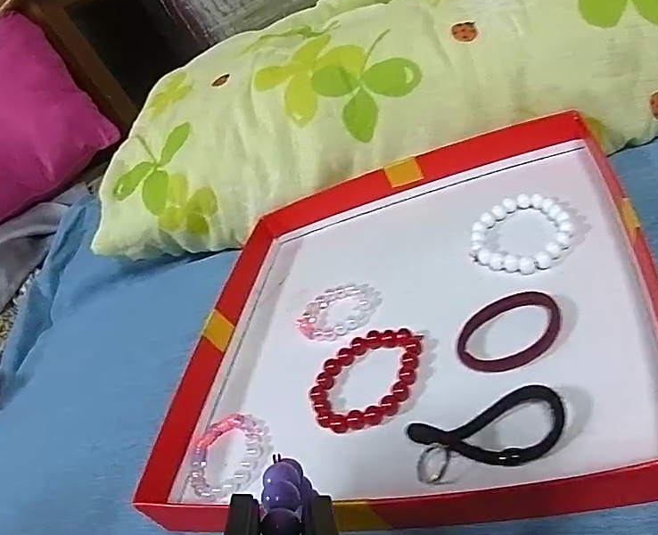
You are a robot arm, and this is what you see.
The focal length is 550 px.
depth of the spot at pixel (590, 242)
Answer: 11.1 in.
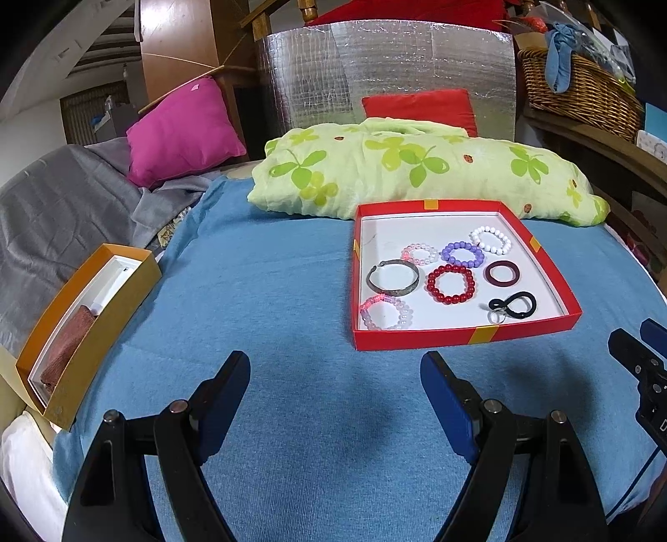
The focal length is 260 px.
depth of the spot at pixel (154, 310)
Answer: 13.4 in.
